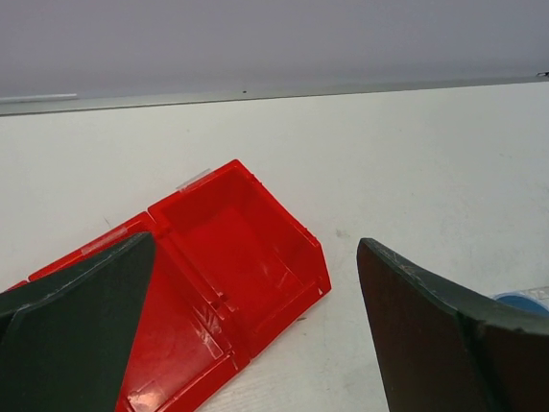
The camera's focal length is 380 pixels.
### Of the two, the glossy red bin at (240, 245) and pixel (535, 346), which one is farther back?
the glossy red bin at (240, 245)

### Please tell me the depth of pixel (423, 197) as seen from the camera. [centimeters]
56.2cm

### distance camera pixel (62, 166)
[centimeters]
47.8cm

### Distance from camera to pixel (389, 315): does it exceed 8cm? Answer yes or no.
yes

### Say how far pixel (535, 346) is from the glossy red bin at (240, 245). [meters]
0.419m

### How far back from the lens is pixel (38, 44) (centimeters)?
48.0cm

